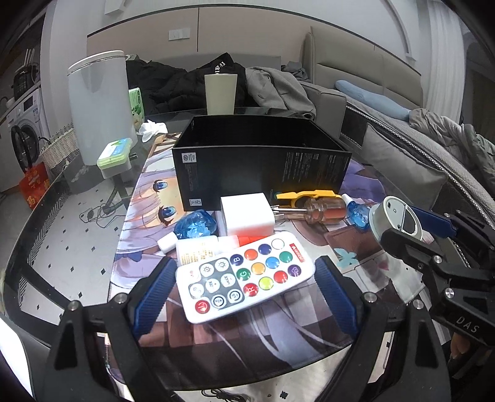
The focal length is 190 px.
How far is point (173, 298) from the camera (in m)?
0.124
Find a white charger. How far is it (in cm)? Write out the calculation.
Location: (247, 213)
Edge pixels: (225, 220), (273, 214)
Apparent size = sqrt((273 - 225)**2 + (220 - 214)**2) = 48 px
Physical size ~ 4.2 cm
Depth = focal length * physical size / apparent size = 190 * 4.2 / 48 = 16.6 cm
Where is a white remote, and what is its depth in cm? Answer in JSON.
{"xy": [244, 275], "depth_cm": 10.8}
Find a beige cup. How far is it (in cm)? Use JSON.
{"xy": [220, 94], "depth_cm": 40.8}
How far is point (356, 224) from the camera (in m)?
0.189
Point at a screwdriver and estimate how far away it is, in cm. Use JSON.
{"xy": [319, 210], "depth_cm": 17.8}
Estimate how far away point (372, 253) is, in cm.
16.1
